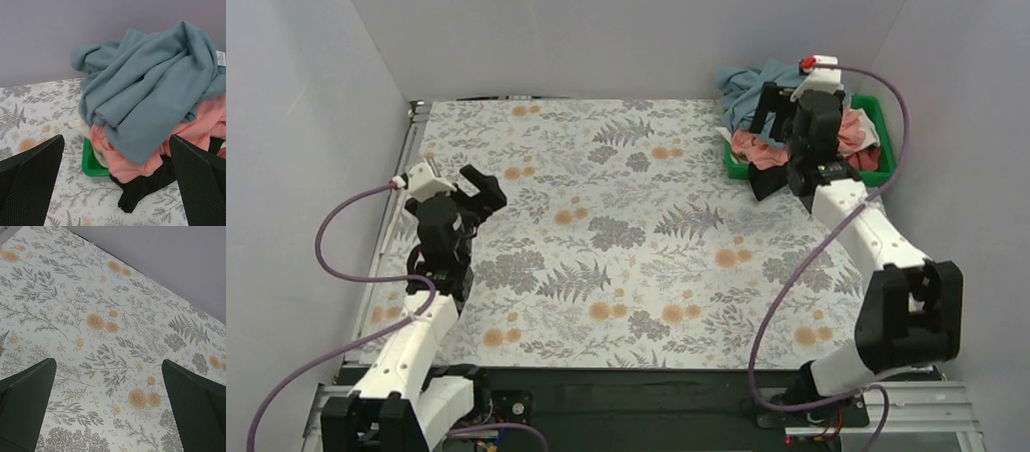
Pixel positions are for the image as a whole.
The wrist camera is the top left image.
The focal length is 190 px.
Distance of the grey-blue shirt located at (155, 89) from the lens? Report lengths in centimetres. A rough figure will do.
26 cm.
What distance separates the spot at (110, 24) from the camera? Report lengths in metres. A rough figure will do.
0.40 m.
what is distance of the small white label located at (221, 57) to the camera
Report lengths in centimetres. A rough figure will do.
27 cm.
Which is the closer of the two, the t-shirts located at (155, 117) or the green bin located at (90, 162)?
The t-shirts.
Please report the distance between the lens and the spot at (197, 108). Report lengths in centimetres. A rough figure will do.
28 cm.
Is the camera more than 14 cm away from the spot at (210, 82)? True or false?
True.
